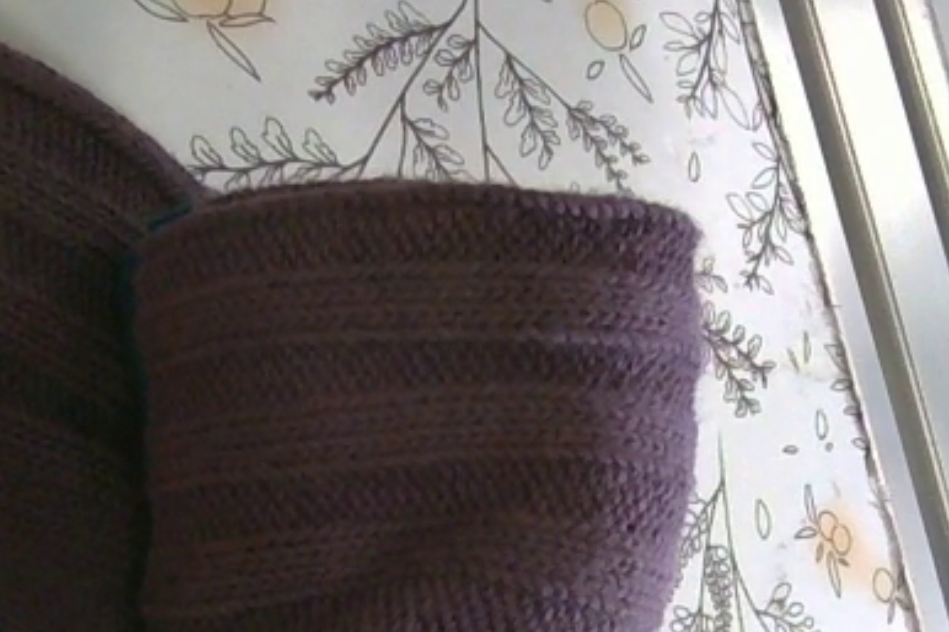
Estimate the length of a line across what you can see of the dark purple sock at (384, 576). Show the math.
Actual size ≈ 4.8 cm
Edge pixels: (146, 576), (674, 576)
Apparent size = 674 - 146 = 528 px
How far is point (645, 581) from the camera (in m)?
0.077
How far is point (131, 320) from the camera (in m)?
0.099
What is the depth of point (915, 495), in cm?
17.8
